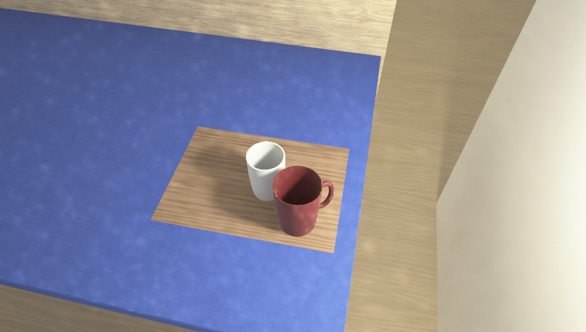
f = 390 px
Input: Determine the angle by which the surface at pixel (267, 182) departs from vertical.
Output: 1 deg.
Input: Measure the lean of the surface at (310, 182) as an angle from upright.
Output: 2 deg.
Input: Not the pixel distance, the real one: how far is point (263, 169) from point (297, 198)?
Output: 9.6 centimeters.
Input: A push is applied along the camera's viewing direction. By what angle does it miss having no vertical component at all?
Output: 50 deg.
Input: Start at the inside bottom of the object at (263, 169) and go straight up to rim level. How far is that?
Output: 9.9 centimeters.
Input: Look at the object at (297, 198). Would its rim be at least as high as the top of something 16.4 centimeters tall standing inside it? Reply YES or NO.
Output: NO.
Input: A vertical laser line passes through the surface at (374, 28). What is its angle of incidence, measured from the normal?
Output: 90 deg.
